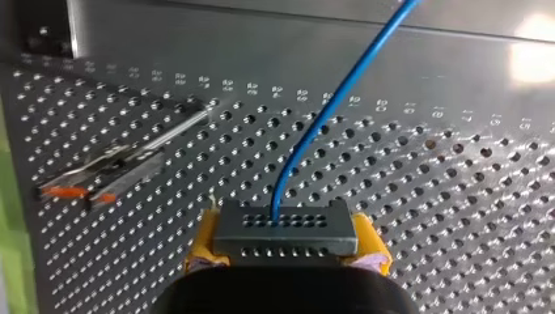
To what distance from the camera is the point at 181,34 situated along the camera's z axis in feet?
0.999

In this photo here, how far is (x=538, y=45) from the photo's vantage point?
26.0cm

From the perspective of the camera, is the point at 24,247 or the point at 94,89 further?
the point at 24,247

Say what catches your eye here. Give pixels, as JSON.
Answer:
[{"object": "connector", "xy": [286, 230]}]

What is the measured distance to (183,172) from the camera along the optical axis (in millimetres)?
350

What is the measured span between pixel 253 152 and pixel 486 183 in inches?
7.22

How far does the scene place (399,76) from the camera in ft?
0.933

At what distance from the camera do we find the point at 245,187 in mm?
344

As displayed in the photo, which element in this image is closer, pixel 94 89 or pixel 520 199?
pixel 520 199

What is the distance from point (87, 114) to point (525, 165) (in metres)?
0.357

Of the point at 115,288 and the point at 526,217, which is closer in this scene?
the point at 526,217

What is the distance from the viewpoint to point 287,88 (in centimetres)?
30.4

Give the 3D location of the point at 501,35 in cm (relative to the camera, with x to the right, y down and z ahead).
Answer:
(14.8, -8.8, 26.2)

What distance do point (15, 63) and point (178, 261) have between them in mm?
229

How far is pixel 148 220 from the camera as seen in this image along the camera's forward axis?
14.86 inches

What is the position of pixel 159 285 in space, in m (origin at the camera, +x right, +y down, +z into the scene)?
(-0.123, 0.121, 0.405)

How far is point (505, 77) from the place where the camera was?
271mm

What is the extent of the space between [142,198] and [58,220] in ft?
0.336
